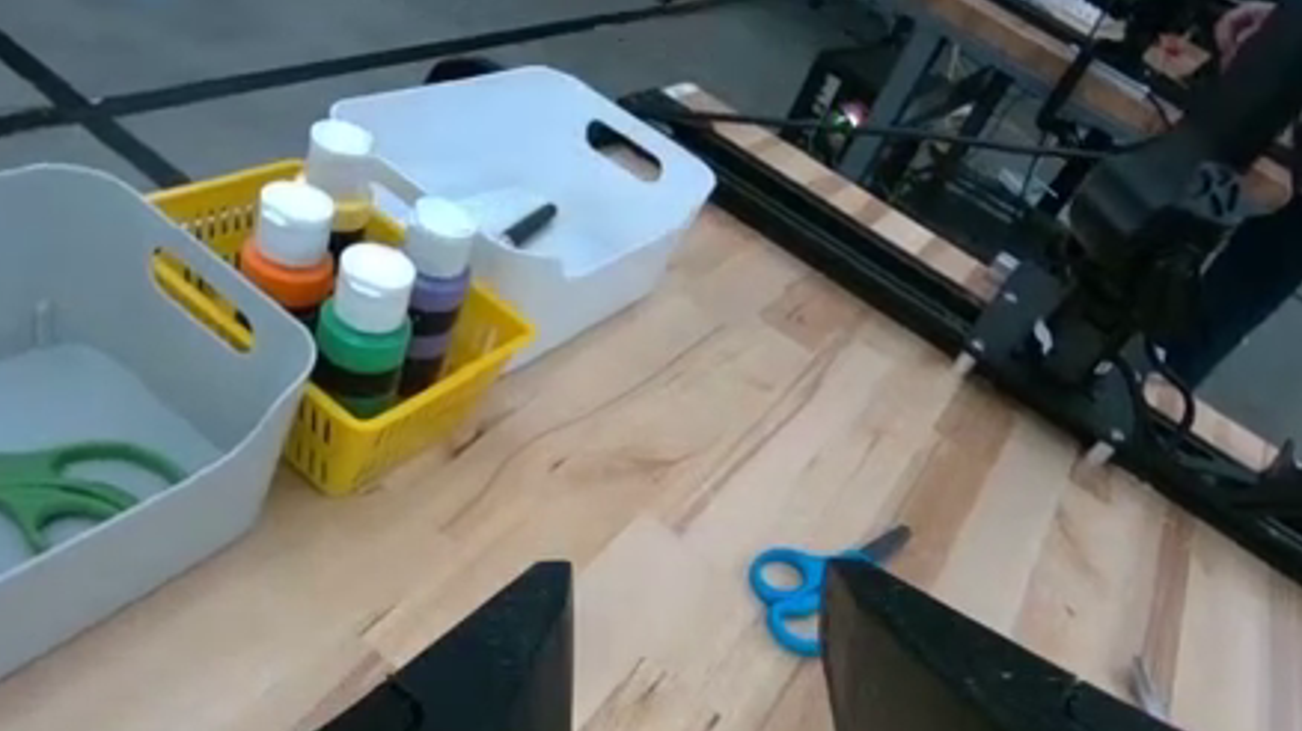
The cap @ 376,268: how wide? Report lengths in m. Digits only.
0.026

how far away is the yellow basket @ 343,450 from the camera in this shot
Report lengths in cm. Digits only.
36.2

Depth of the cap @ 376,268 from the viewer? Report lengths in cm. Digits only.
34.3

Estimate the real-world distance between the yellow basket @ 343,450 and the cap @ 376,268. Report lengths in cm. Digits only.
7.0

